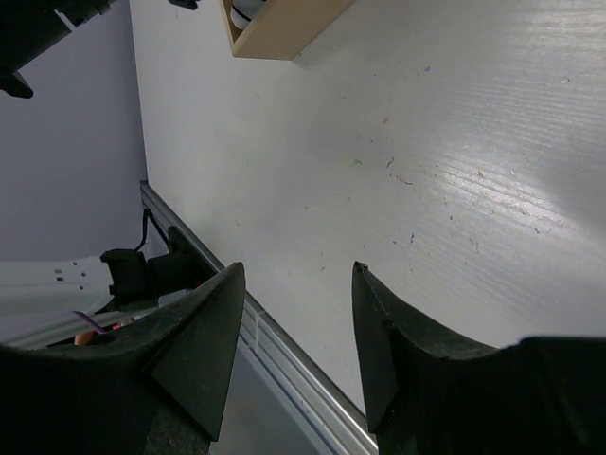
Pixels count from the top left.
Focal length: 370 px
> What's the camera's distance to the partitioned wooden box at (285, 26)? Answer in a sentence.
The z-distance from the camera to the partitioned wooden box is 26.0 cm.
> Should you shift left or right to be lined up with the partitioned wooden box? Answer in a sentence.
Horizontally, the partitioned wooden box is offset from the gripper to the left.
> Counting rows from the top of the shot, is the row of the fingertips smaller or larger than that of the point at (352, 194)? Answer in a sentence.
The row number is larger for the fingertips.
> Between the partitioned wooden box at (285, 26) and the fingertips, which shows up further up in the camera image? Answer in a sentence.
The partitioned wooden box at (285, 26) is further up in the camera image.
